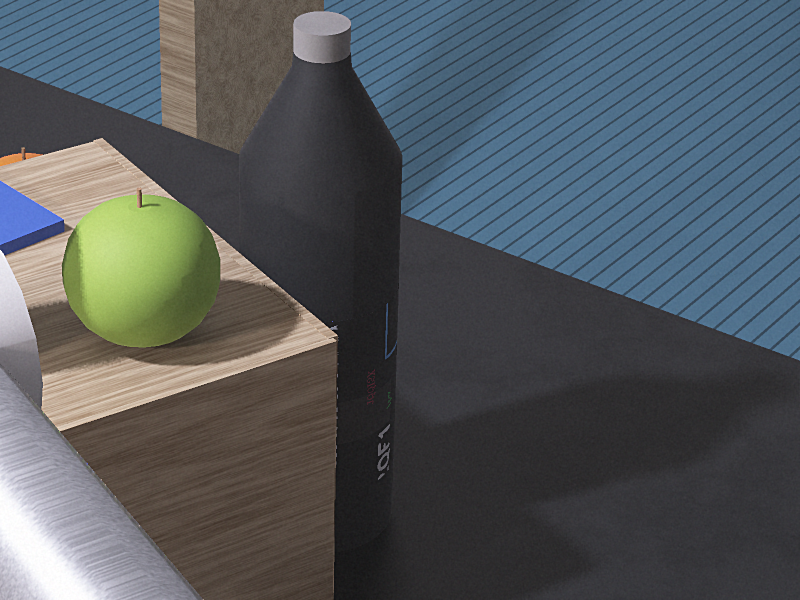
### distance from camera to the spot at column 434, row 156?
3.64 m

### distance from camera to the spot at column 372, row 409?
1.40 m

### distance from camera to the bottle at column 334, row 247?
1.33 m

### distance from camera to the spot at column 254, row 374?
1.26 m

